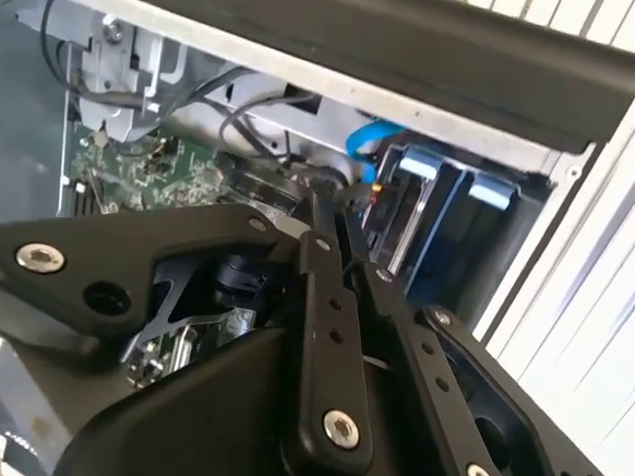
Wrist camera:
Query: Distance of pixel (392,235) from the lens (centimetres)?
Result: about 20.8 centimetres
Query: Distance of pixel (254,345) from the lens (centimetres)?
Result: about 8.2 centimetres
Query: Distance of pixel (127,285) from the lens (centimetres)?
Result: about 7.4 centimetres
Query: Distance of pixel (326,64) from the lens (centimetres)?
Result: about 17.7 centimetres
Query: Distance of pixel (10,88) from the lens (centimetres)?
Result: about 36.9 centimetres
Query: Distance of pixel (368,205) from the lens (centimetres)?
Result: about 20.1 centimetres
